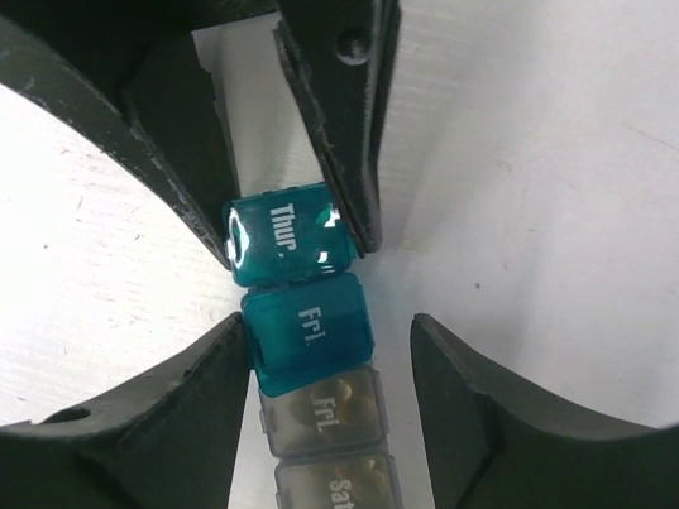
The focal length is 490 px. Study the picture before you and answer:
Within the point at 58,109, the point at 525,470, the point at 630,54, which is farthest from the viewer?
the point at 630,54

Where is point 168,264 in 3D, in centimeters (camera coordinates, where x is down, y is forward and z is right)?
(0.4, 18.1, -6.3)

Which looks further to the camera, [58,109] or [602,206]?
[602,206]

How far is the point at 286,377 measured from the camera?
0.155 meters

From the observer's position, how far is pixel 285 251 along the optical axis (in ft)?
0.506

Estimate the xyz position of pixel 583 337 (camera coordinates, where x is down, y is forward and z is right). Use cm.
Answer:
(3.0, 17.3, 8.6)

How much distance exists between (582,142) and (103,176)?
0.563ft

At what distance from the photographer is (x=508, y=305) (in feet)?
0.571

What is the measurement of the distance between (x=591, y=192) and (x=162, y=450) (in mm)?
159

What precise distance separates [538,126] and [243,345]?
12.3 centimetres

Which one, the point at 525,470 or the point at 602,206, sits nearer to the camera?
the point at 525,470

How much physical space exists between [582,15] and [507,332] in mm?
112

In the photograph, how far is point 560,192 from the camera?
0.171 m

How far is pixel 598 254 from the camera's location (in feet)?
0.563

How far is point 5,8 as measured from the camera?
86mm

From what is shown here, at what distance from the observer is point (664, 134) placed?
0.553 feet

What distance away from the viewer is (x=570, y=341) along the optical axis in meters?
0.173

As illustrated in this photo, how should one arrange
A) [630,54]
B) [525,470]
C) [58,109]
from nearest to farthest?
[525,470], [58,109], [630,54]

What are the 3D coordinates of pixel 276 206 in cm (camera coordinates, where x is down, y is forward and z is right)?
(-1.5, 15.4, -2.0)

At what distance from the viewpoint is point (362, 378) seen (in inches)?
6.13

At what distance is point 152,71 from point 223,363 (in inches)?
3.11

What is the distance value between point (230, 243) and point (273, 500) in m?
0.101
